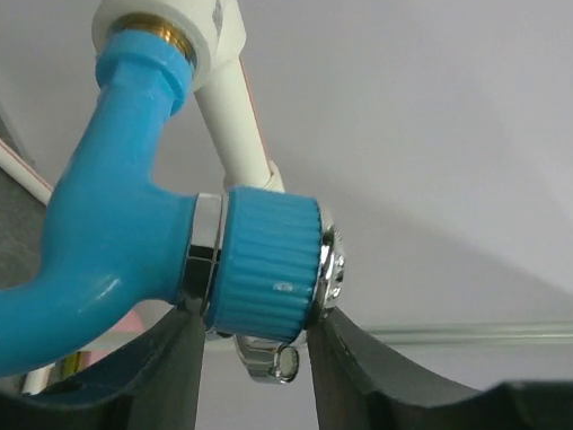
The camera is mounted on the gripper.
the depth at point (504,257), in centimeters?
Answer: 69.0 cm.
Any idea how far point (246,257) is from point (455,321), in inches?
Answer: 30.6 in.
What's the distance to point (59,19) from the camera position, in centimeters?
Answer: 51.3 cm.
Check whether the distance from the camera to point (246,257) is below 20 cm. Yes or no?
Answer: Yes.
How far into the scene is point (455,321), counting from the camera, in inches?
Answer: 30.9 in.
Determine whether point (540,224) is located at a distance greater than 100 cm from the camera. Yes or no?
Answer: No.
